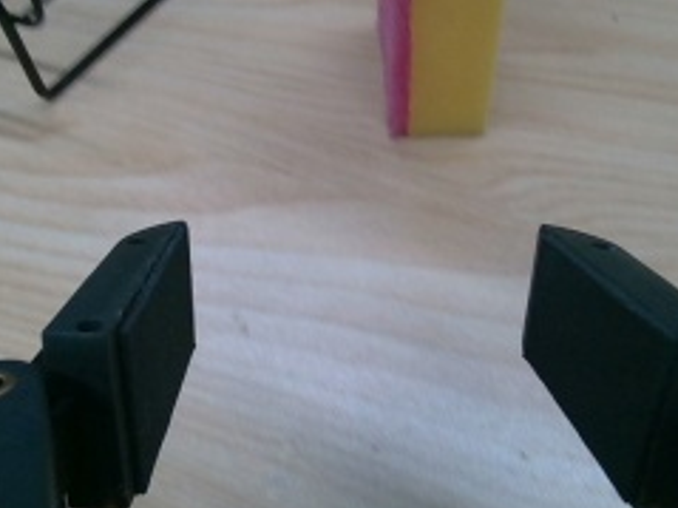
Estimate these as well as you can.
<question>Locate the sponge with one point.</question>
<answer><449, 12></answer>
